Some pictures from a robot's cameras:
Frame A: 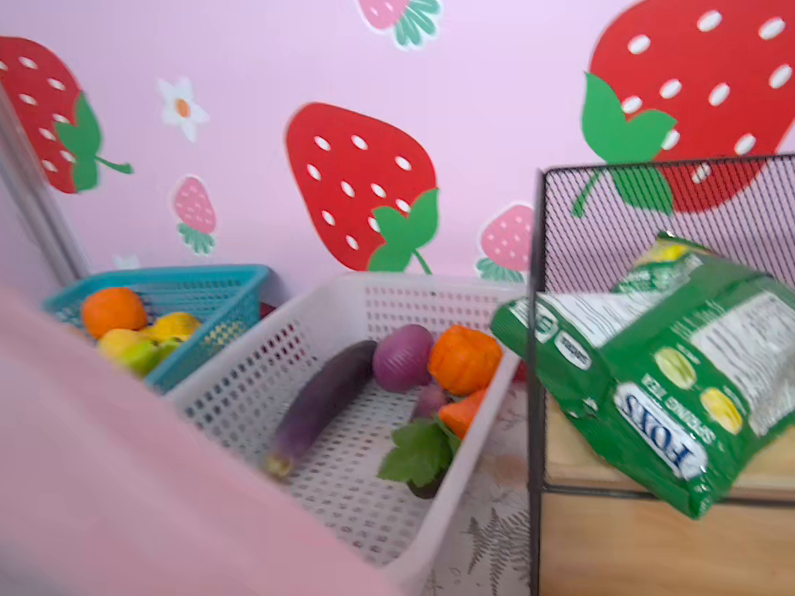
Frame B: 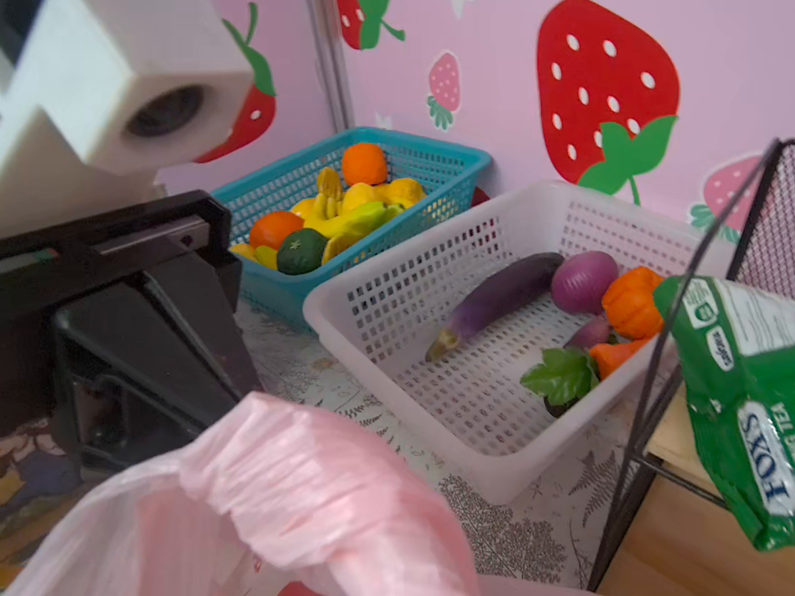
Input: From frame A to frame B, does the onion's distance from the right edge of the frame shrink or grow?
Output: shrink
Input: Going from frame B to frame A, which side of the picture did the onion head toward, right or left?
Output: left
